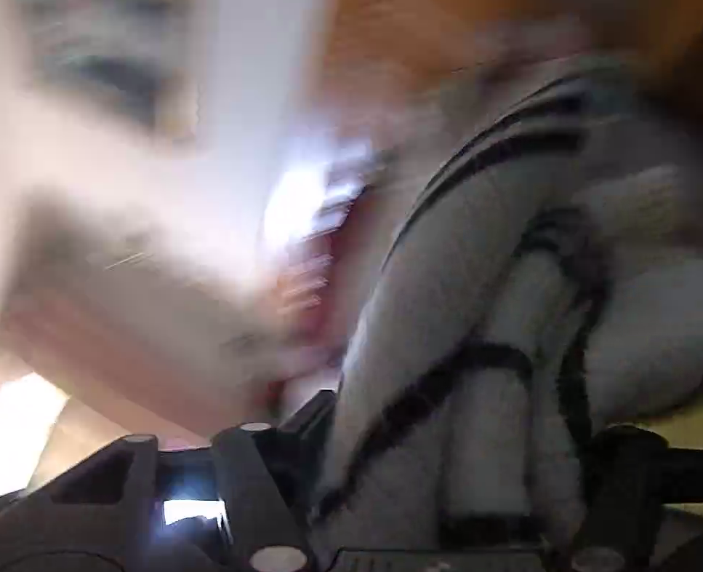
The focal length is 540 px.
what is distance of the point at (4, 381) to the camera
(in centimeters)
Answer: 287.5
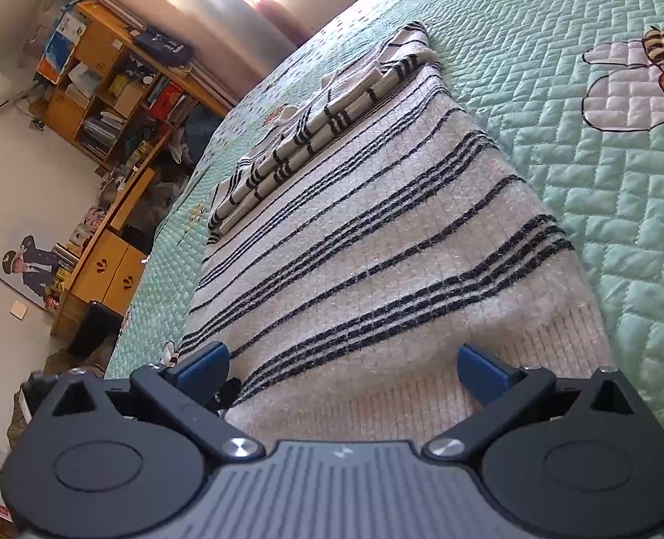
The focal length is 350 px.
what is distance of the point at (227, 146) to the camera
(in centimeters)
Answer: 104.5
